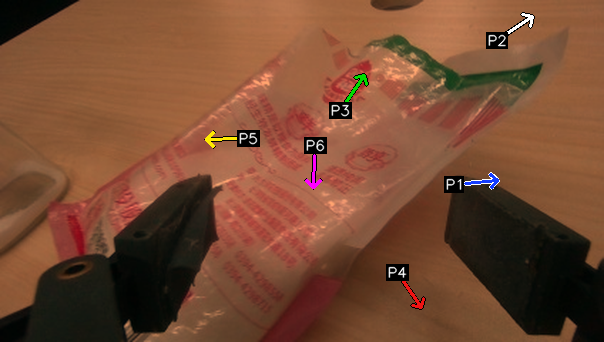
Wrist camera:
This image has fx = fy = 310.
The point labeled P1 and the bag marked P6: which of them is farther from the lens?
Of the pair the point labeled P1 and the bag marked P6, the one farther out is the point labeled P1.
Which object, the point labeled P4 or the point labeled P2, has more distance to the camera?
Comparing the point labeled P4 with the point labeled P2, the object at greater depth is the point labeled P2.
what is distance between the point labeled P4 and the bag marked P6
The distance from the point labeled P4 to the bag marked P6 is 67 millimetres.
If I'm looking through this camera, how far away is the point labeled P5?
The depth of the point labeled P5 is 143 millimetres.
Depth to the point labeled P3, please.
The point labeled P3 is at a depth of 150 millimetres.
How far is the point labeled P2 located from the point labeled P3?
The segment joining the point labeled P2 and the point labeled P3 has a length of 184 millimetres.
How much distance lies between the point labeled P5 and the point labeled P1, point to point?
The distance from the point labeled P5 to the point labeled P1 is 145 millimetres.
